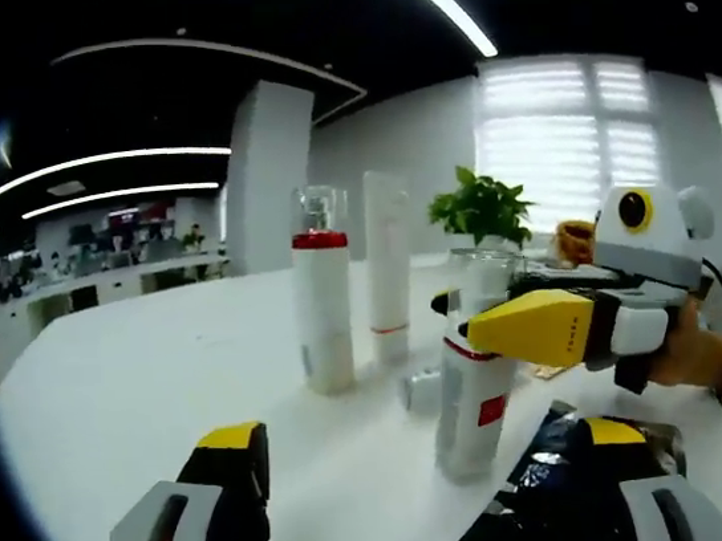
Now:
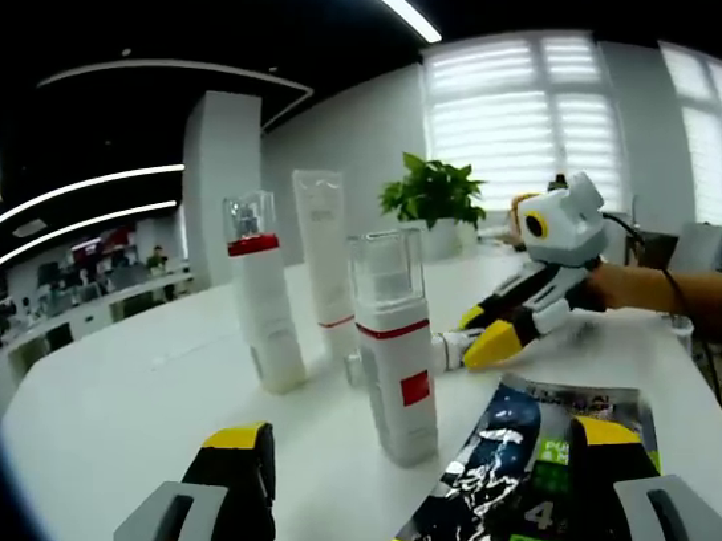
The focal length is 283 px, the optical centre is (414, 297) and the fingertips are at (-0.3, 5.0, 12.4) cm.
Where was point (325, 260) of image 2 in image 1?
[388, 266]
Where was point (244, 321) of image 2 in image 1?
[301, 317]
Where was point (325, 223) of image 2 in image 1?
[391, 228]
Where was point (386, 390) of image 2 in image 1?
[465, 410]
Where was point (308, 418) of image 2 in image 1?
[356, 424]
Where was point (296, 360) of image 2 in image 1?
[348, 363]
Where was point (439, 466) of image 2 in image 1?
[492, 485]
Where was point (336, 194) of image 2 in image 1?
[404, 200]
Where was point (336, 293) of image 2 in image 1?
[393, 300]
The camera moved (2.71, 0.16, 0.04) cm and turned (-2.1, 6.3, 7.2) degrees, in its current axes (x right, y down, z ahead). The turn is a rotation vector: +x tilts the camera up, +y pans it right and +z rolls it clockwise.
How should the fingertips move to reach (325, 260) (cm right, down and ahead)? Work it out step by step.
Same point in image 1: (388, 266)
Lens distortion: too large to triangulate
Estimated depth ≈ 25.6 cm
Right of the camera ≈ -8.4 cm
Down from the camera ≈ -3.5 cm
Offset = (right, down, depth) − fingertips = (-8.4, -3.5, 25.6) − (-0.3, 5.0, 12.4) = (-8.1, -8.5, 13.2) cm
If I closed now, would that point be between the fingertips? no
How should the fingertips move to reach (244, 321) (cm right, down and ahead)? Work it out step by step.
Same point in image 1: (301, 317)
Lens distortion: too large to triangulate
Estimated depth ≈ 19.5 cm
Right of the camera ≈ -13.5 cm
Down from the camera ≈ 1.9 cm
Offset = (right, down, depth) − fingertips = (-13.5, 1.9, 19.5) − (-0.3, 5.0, 12.4) = (-13.2, -3.1, 7.1) cm
If I closed now, would that point be between the fingertips? no
